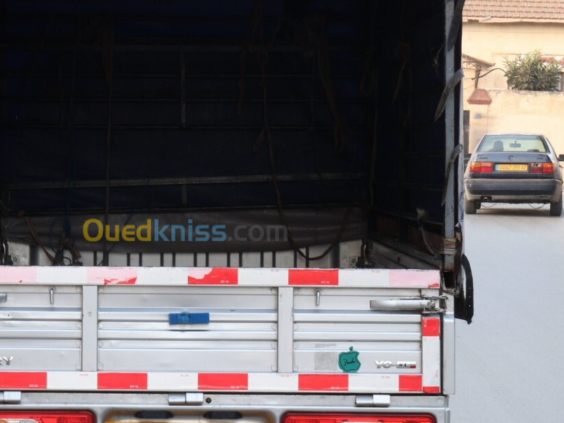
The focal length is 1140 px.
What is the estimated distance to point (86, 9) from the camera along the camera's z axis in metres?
6.60

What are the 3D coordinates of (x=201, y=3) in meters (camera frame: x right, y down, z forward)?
(-0.47, -1.22, 6.67)

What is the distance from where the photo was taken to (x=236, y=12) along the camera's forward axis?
6.72 meters

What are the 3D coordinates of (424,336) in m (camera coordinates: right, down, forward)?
(0.49, 0.43, 3.94)

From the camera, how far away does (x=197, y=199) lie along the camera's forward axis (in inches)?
272

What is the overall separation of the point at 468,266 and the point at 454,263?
0.32 meters

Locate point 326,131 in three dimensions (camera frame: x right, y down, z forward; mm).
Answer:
(263, -481, 6900)

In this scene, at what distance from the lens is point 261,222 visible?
696 centimetres

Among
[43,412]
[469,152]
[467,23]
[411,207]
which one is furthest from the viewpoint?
[467,23]

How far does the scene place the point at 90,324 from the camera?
382 centimetres

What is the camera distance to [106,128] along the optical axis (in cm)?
673

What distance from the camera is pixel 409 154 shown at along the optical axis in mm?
5957

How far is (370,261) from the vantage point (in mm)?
6692

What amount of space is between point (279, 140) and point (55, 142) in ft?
4.41

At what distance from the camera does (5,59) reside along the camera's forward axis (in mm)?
6563

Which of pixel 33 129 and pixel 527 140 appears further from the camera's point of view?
pixel 527 140

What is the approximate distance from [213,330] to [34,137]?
125 inches

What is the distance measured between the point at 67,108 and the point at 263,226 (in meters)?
1.38

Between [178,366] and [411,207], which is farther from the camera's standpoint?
[411,207]

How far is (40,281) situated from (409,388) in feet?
4.29

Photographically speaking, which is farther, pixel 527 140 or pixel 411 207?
pixel 527 140

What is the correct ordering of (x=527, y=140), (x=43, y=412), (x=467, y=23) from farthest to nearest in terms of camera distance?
1. (x=467, y=23)
2. (x=527, y=140)
3. (x=43, y=412)

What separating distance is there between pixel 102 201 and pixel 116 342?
3.07 m
